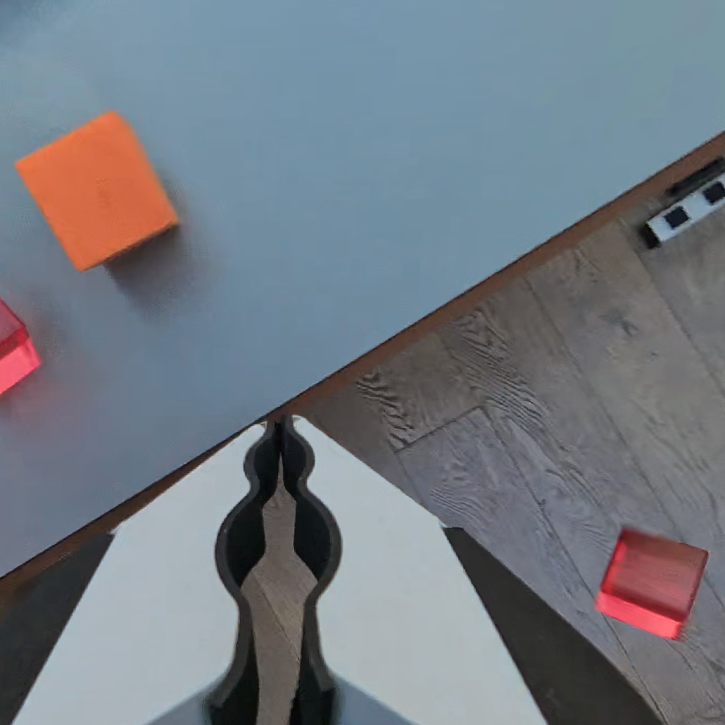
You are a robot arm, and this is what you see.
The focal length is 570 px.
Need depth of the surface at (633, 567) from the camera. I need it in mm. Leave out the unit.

274

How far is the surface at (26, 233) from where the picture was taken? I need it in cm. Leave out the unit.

16.1

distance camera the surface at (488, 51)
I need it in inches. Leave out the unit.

6.5

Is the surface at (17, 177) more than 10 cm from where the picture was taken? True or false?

true

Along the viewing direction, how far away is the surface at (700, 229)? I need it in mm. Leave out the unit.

1051

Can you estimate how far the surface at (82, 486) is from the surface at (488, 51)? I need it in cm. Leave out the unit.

15.5

